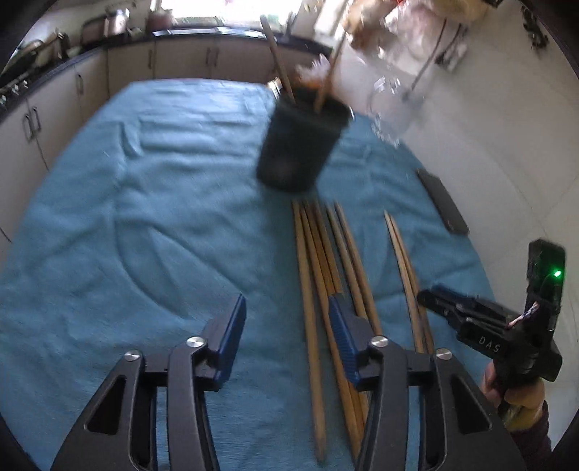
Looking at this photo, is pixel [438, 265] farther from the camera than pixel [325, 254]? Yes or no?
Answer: Yes.
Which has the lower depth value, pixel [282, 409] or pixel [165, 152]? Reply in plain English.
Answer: From the camera's viewpoint, the closer of pixel [282, 409] and pixel [165, 152] is pixel [282, 409].
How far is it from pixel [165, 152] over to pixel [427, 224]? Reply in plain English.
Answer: From pixel [165, 152] to pixel [427, 224] it is 0.385 m.
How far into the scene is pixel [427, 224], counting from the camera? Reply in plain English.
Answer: Seen from the camera, pixel [427, 224] lies at a depth of 0.302 m.
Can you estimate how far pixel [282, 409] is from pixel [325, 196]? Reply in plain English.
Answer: Going straight from pixel [325, 196] to pixel [282, 409] covers 0.221 m.
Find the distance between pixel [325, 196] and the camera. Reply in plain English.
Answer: The camera is separated from pixel [325, 196] by 0.257 m.
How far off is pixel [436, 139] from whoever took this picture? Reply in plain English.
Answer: The picture puts pixel [436, 139] at a depth of 0.503 m.
